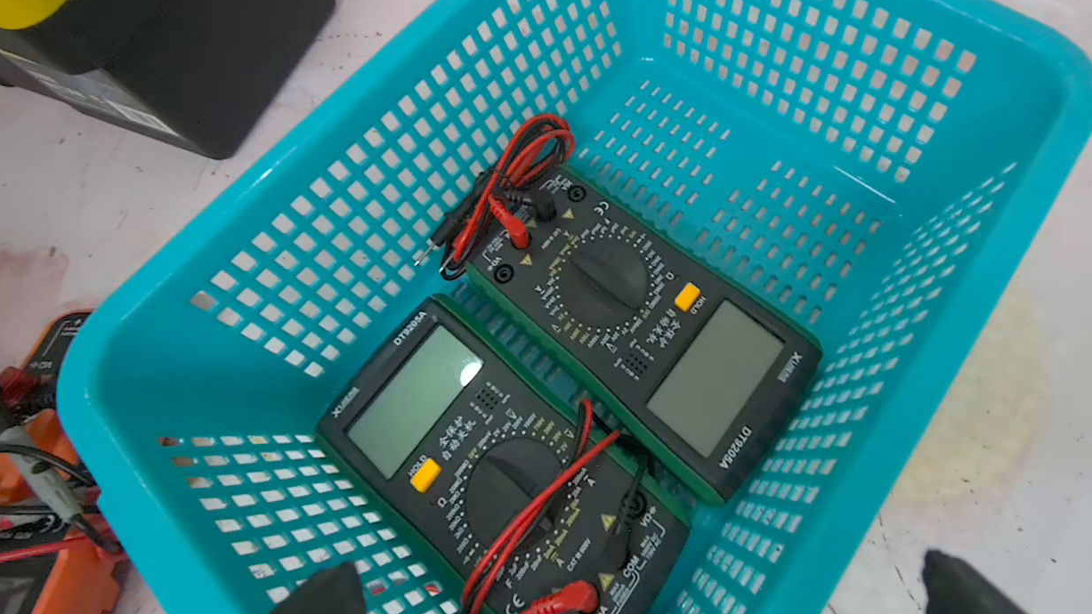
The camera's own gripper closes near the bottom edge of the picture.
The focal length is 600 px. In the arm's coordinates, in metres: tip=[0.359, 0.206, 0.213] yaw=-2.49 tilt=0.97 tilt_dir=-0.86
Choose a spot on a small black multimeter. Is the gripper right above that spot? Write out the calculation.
Small black multimeter: at (701, 367)
Going straight down, the gripper lands at: (667, 606)
Offset right in the image ≈ 0.018 m
Offset up in the image ≈ 0.091 m
Image right, in the arm's axes = (cos(yaw), sin(yaw)) = (cos(-2.49), sin(-2.49)) = (-0.795, -0.606)
Image up, in the arm's axes = (-sin(yaw), cos(yaw)) = (0.606, -0.795)
Move = offset right * image right + offset up * image up = 0.018 * (-0.795, -0.606) + 0.091 * (0.606, -0.795) = (0.041, -0.083) m
Target = tip + move = (0.359, 0.206) + (0.041, -0.083) = (0.400, 0.123) m
Distance to move = sqrt(0.041^2 + (-0.083)^2) = 0.093 m
Lined up (within 0.02 m)? 0.093 >= 0.02, so no
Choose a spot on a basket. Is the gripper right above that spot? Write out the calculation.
Basket: at (831, 119)
Going straight down, the gripper lands at: (667, 606)
Offset right in the image ≈ 0.094 m
Offset up in the image ≈ 0.221 m
Image right, in the arm's axes = (cos(yaw), sin(yaw)) = (cos(-2.49), sin(-2.49)) = (-0.795, -0.606)
Image up, in the arm's axes = (-sin(yaw), cos(yaw)) = (0.606, -0.795)
Move = offset right * image right + offset up * image up = 0.094 * (-0.795, -0.606) + 0.221 * (0.606, -0.795) = (0.059, -0.233) m
Target = tip + move = (0.359, 0.206) + (0.059, -0.233) = (0.418, -0.027) m
Distance to move = sqrt(0.059^2 + (-0.233)^2) = 0.240 m
Lined up (within 0.02 m)? 0.240 >= 0.02, so no
